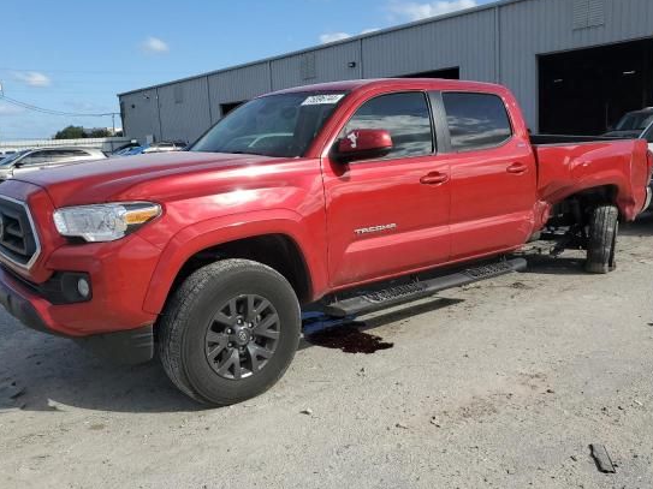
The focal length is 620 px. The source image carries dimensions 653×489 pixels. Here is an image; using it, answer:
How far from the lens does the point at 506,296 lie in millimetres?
5924

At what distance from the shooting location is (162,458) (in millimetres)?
3132

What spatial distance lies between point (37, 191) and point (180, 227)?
0.83m

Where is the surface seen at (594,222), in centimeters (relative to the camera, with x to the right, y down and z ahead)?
(277, -22, 646)

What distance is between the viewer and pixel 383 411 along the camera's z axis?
3.56 meters

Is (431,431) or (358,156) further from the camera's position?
(358,156)

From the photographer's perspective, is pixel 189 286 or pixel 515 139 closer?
pixel 189 286

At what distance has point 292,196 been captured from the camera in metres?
3.80

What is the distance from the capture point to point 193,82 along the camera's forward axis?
4180cm

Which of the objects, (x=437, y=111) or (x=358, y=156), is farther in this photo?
(x=437, y=111)

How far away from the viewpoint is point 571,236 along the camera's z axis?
22.5 feet

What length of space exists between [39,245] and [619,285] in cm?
529

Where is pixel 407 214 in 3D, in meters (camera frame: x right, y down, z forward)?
(0.58, -0.22, 4.49)

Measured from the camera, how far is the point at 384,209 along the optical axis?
4.33 m

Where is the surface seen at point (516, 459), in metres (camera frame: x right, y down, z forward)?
(0.92, 1.04, 3.01)

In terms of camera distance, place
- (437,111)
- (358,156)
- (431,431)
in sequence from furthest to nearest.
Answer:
(437,111), (358,156), (431,431)

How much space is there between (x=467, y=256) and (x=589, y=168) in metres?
1.90

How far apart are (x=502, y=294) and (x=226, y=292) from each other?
3.35 metres

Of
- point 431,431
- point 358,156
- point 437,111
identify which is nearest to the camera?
point 431,431

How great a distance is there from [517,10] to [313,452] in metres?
21.0

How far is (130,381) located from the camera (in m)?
4.14

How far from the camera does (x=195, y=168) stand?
11.8 feet

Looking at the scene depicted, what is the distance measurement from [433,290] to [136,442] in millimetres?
2368
